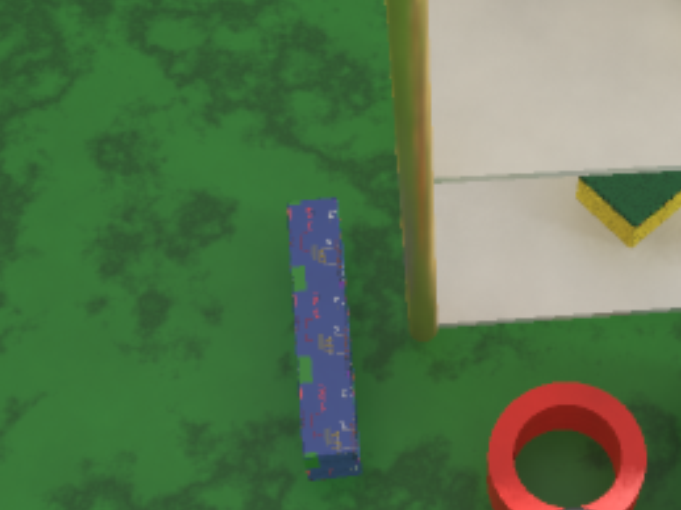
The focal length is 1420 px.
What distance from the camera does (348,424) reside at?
1008 millimetres

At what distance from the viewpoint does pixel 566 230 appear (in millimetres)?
1115

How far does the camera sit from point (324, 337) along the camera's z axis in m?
1.041

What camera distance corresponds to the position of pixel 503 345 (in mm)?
1080

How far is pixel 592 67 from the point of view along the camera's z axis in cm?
93.1

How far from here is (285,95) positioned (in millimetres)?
1201
